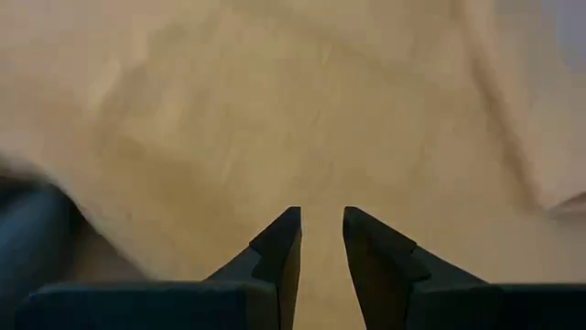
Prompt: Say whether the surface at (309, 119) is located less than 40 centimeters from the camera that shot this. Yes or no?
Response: yes

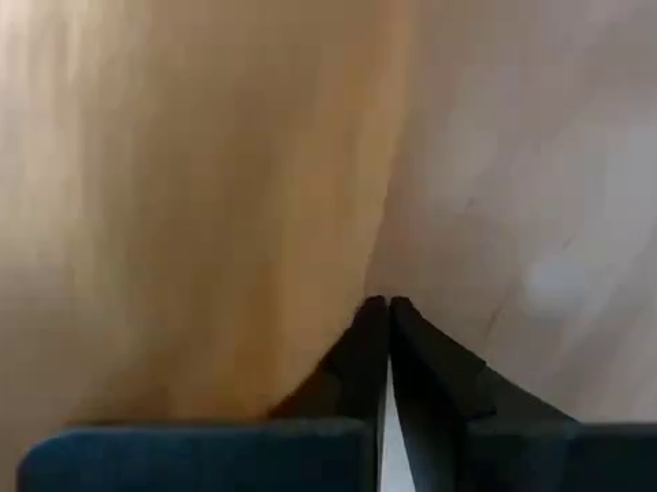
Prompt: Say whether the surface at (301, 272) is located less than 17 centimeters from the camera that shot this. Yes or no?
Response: yes

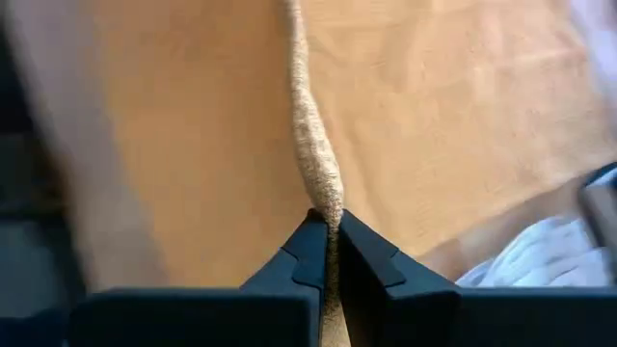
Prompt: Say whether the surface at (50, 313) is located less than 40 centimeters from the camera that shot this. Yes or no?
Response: yes

